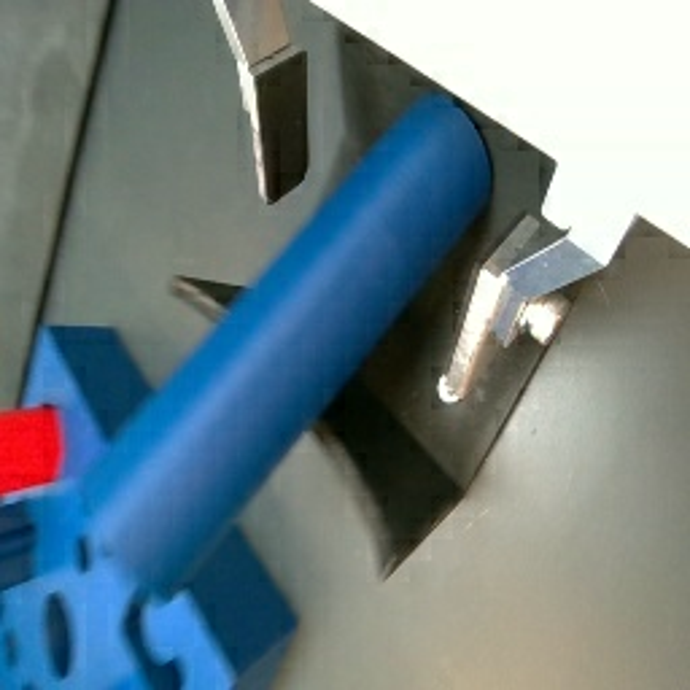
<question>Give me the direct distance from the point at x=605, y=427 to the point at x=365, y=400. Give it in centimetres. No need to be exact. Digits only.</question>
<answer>9</answer>
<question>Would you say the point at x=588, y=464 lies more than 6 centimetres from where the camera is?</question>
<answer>yes</answer>
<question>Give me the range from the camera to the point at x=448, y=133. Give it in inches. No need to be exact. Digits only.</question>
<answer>6</answer>
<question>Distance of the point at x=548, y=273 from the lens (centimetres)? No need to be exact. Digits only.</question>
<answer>10</answer>
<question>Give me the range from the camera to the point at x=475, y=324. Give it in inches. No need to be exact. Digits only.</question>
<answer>5</answer>
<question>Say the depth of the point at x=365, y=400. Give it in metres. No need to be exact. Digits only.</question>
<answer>0.19</answer>
